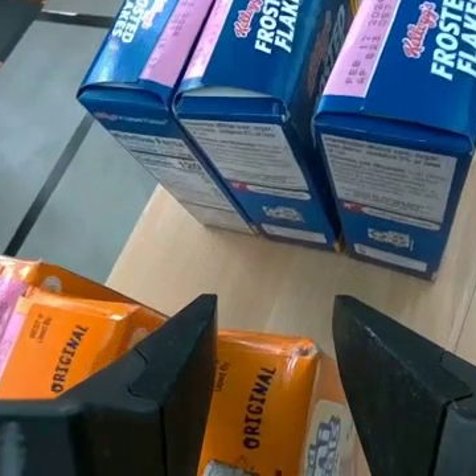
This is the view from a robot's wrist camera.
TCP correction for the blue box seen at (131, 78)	left: 48 millimeters / up: 58 millimeters
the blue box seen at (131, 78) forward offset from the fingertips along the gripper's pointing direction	57 millimeters
